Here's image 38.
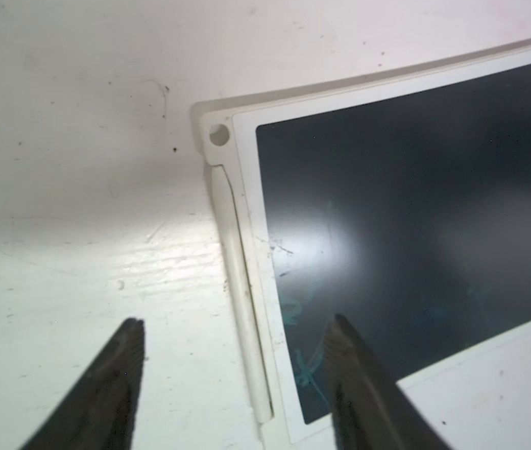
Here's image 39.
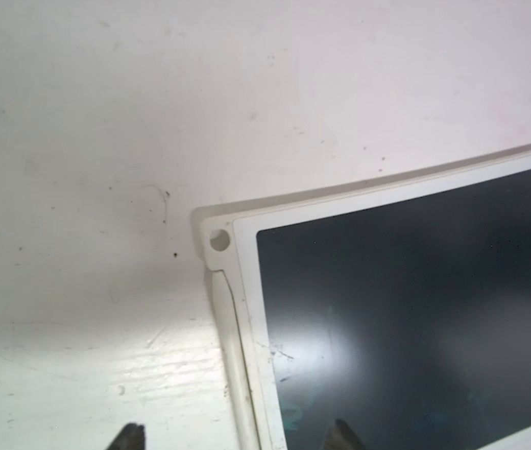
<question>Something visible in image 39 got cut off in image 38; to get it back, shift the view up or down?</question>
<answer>up</answer>
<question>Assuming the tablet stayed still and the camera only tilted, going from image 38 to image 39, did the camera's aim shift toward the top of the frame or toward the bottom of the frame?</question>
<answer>toward the top of the frame</answer>
